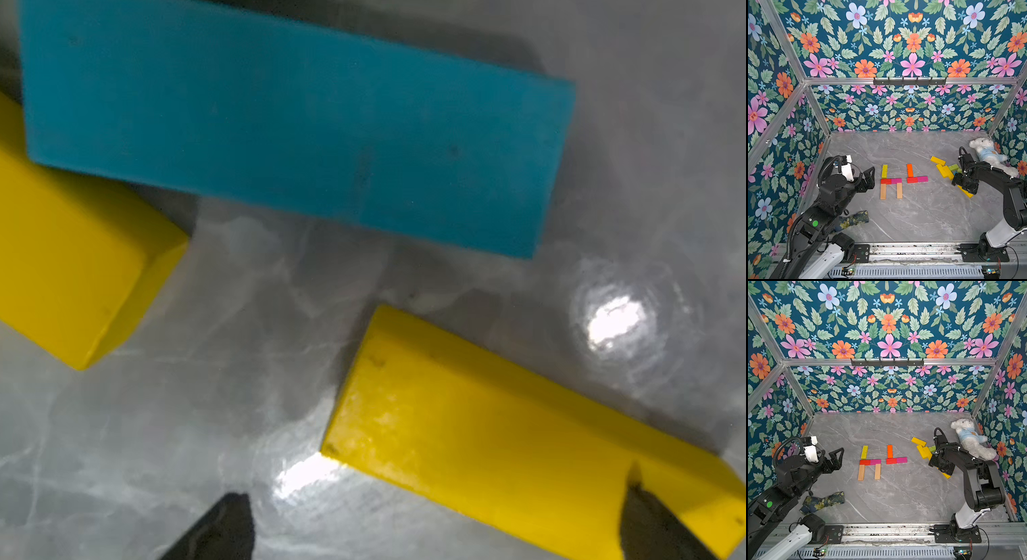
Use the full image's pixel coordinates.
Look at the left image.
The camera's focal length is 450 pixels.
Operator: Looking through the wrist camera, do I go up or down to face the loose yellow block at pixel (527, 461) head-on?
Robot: up
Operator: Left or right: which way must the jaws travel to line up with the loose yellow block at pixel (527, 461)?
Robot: right
